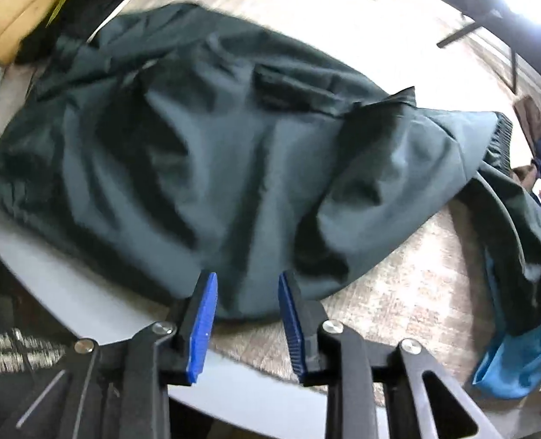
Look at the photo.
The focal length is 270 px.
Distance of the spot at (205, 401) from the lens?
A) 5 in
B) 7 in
B)

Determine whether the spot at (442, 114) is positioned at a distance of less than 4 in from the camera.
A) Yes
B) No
B)

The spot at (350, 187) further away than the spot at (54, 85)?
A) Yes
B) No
B)

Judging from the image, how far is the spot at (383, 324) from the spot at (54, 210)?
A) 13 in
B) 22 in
A)

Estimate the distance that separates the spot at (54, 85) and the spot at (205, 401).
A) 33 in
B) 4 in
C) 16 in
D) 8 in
C)

